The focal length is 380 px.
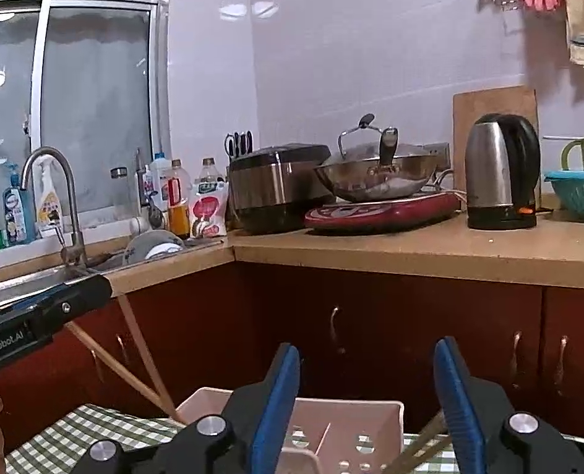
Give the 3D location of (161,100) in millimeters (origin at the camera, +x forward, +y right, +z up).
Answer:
(1441, -556, 559)

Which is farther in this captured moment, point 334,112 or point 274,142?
point 274,142

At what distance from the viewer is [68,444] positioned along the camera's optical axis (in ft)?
1.485

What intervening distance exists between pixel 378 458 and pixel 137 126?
1.590 metres

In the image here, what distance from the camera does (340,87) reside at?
131.5 centimetres

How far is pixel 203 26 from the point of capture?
1477mm

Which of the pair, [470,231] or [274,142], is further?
[274,142]

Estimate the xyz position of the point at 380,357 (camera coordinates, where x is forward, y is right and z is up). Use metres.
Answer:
(0.668, 0.161, -0.225)

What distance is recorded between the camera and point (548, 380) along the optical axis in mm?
435

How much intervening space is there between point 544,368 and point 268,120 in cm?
146.5

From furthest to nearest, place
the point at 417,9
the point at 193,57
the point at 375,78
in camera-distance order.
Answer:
the point at 193,57, the point at 375,78, the point at 417,9

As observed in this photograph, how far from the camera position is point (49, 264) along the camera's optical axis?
3.561ft

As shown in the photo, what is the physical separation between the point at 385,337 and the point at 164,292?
0.492 meters

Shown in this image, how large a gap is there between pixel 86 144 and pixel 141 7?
0.660 meters

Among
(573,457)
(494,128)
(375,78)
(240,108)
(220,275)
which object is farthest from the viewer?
(240,108)

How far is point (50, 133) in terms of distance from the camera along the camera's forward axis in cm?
124.6

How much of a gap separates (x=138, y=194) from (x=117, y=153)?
1.052ft

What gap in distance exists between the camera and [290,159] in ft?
3.350

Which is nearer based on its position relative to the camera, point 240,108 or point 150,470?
point 150,470

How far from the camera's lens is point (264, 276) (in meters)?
0.883

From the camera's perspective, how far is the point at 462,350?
1.768 feet

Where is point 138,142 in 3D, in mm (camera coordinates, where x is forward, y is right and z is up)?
(1509, -673, 404)

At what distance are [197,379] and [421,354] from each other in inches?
21.54
